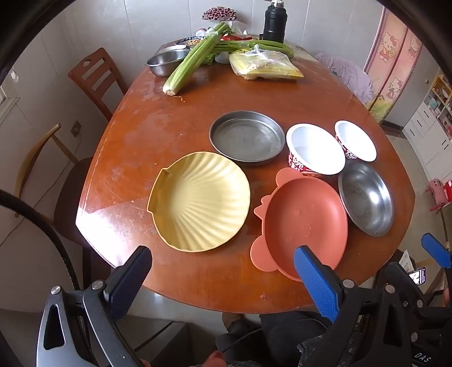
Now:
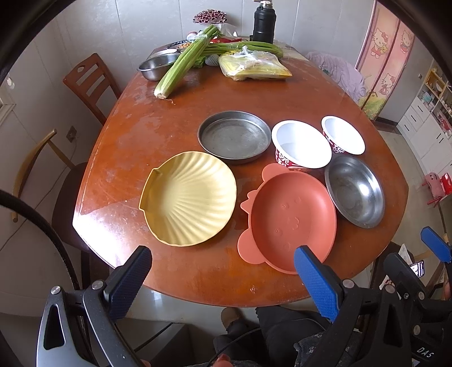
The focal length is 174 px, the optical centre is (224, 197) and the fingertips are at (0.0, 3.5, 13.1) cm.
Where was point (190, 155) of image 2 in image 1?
[201, 156]
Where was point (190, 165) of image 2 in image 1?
[201, 166]
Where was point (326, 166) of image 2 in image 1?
[340, 173]
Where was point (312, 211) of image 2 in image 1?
[325, 218]
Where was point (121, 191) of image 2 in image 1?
[128, 191]
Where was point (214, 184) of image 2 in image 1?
[226, 187]
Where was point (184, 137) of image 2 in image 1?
[195, 136]
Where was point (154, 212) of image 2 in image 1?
[163, 214]
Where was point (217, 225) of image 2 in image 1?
[229, 231]
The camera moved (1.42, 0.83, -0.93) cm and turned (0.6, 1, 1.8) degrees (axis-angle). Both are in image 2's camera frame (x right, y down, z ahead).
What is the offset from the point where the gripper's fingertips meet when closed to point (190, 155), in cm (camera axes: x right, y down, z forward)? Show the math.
Match in image 1: (201, 156)
Lens distortion: small
Corrected for the turn = (201, 156) rotated by (-0.6, -1, -1.8) degrees = (197, 159)
Parallax in x = 197 - 190 = 7 px, too small to triangulate
Depth: about 27.8 cm
Right of the camera: about -5.7 cm
Down from the camera: about -6.9 cm
From the fingertips = (right, down, depth) - fingertips = (-5.7, -6.9, 27.8) - (0.0, 3.5, 13.1) = (-5.7, -10.4, 14.7) cm
Between the fingers? no
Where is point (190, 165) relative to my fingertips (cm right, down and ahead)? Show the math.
Match in image 1: (201, 166)
Lens distortion: small
Corrected for the turn = (201, 166) rotated by (-0.6, -1, -1.8) degrees = (197, 169)
Parallax in x = 197 - 190 = 7 px, too small to triangulate
Depth: about 28.0 cm
Right of the camera: about -5.6 cm
Down from the camera: about -5.3 cm
From the fingertips = (right, down, depth) - fingertips = (-5.6, -5.3, 28.0) - (0.0, 3.5, 13.1) = (-5.6, -8.8, 14.9) cm
Between the fingers? no
